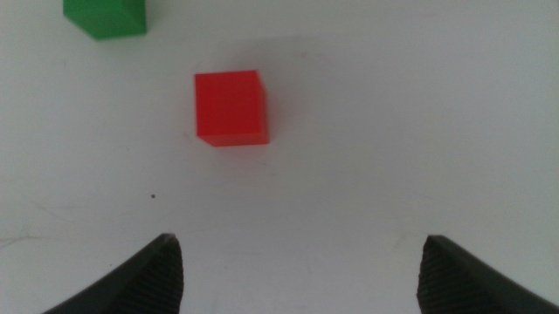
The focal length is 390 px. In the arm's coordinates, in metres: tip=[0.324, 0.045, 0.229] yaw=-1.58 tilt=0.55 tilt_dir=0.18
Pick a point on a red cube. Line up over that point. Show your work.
Red cube: pixel (231, 106)
Going straight down, the gripper lands at: (317, 241)
Gap right in the image ≈ -0.059 m
Gap up in the image ≈ 0.096 m
Image right, in the arm's axes = (cos(yaw), sin(yaw)) = (cos(-1.58), sin(-1.58)) = (-0.009, -1.000)
Image up, in the arm's axes = (-sin(yaw), cos(yaw)) = (1.000, -0.009)
Move = gap right · image right + gap up · image up = -0.059 · (-0.009, -1.000) + 0.096 · (1.000, -0.009) = (0.097, 0.058) m
Target = tip + move = (0.324, 0.045) + (0.097, 0.058) = (0.421, 0.103) m
Distance to move = √(0.097² + 0.058²) = 0.113 m
Lined up before moving (within 0.02 m)? 0.113 ≥ 0.02, so no
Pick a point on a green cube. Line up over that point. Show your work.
Green cube: pixel (107, 17)
Going straight down, the gripper lands at: (317, 241)
Gap right in the image ≈ -0.170 m
Gap up in the image ≈ 0.183 m
Image right, in the arm's axes = (cos(yaw), sin(yaw)) = (cos(-1.58), sin(-1.58)) = (-0.009, -1.000)
Image up, in the arm's axes = (-sin(yaw), cos(yaw)) = (1.000, -0.009)
Move = gap right · image right + gap up · image up = -0.170 · (-0.009, -1.000) + 0.183 · (1.000, -0.009) = (0.185, 0.168) m
Target = tip + move = (0.324, 0.045) + (0.185, 0.168) = (0.509, 0.213) m
Distance to move = √(0.185² + 0.168²) = 0.250 m
Lined up before moving (within 0.02 m)? 0.250 ≥ 0.02, so no
